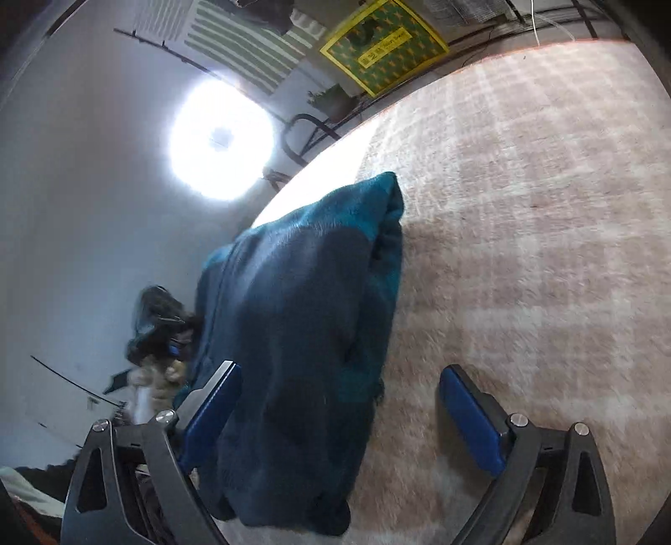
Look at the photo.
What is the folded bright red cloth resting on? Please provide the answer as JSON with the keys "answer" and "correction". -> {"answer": "It is resting on a beige plaid fabric surface.", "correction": "The folded cloth is dark blue and teal, not bright red."}
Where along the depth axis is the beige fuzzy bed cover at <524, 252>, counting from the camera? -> 11.4 cm
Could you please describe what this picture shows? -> The picture shows a tilted view of a room in which a two-fingered gripper is positioned over a folded dark fabric item on a pale plaid cover, with a glowing light in the background.
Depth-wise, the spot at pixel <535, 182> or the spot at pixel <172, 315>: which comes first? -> the spot at pixel <535, 182>
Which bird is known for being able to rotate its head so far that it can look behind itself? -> The owl is known for this ability.
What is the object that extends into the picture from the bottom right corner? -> It is a dark gripper finger with a blue pad.
